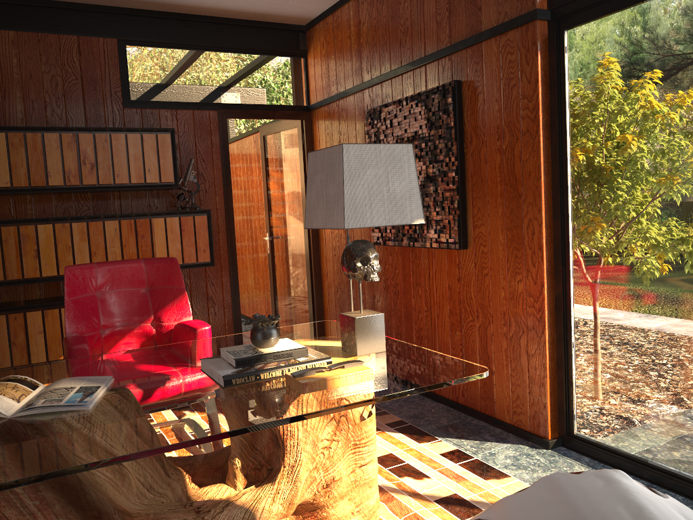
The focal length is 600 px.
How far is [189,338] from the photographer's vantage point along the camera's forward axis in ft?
9.16

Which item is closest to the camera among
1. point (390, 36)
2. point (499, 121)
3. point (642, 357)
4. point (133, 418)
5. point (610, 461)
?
point (133, 418)

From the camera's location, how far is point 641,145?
2.32 metres

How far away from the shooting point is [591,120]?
2.52m

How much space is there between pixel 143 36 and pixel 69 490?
3241mm

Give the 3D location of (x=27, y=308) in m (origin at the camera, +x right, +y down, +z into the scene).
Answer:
(-1.91, 0.29, 3.60)

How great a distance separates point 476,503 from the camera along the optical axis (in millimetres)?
2309

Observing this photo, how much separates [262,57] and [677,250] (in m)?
3.31

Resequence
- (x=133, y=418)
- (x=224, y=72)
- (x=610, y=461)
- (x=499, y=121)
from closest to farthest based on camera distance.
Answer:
1. (x=133, y=418)
2. (x=610, y=461)
3. (x=499, y=121)
4. (x=224, y=72)

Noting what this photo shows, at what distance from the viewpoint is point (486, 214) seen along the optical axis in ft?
9.90

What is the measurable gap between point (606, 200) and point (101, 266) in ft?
7.91

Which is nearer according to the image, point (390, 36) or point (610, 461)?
point (610, 461)

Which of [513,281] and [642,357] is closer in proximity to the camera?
[642,357]

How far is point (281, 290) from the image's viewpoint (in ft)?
17.2

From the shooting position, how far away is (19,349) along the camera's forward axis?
356 cm

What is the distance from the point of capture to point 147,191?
13.7 feet

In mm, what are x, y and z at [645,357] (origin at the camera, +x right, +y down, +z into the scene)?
(1190, 390, 2391)

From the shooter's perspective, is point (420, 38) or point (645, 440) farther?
point (420, 38)

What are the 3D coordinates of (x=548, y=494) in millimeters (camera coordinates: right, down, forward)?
(430, 499, 1278)

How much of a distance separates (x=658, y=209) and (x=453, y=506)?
138cm

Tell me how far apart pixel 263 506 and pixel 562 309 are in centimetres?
158

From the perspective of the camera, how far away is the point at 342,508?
209 centimetres

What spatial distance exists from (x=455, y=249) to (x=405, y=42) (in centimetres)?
128
